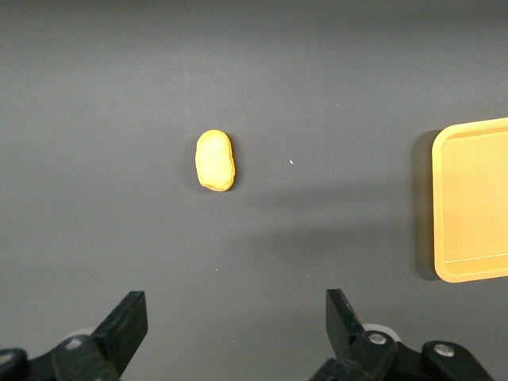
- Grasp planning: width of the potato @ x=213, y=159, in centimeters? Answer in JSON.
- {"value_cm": 6.0}
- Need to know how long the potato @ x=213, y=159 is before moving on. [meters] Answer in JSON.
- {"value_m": 0.093}
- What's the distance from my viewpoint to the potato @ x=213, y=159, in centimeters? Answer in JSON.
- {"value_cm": 45.5}
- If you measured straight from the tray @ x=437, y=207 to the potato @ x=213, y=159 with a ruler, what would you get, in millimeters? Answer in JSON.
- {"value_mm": 361}
